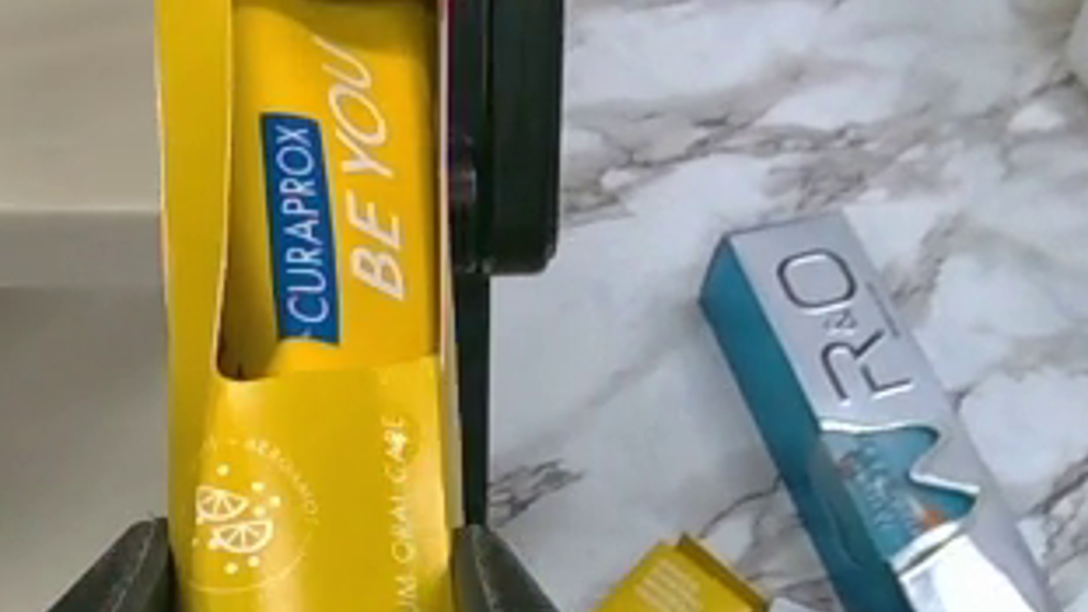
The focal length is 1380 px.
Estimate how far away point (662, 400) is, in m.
0.503
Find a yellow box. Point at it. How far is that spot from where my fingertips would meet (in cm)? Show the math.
Where the fingertips would meet: pixel (328, 560), depth ≈ 14.9 cm
Yellow box: pixel (309, 236), depth ≈ 15.4 cm
Ahead = object depth - fingertip depth = 15.4 - 14.9 = 0.5 cm
Right of the fingertips ≈ -0.2 cm
Down from the fingertips ≈ -3.6 cm
Distance = sqrt(ahead^2 + right^2 + down^2) = sqrt(0.5^2 + (-0.2)^2 + (-3.6)^2) = 3.6 cm
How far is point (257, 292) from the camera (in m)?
0.150
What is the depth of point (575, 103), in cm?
57.8
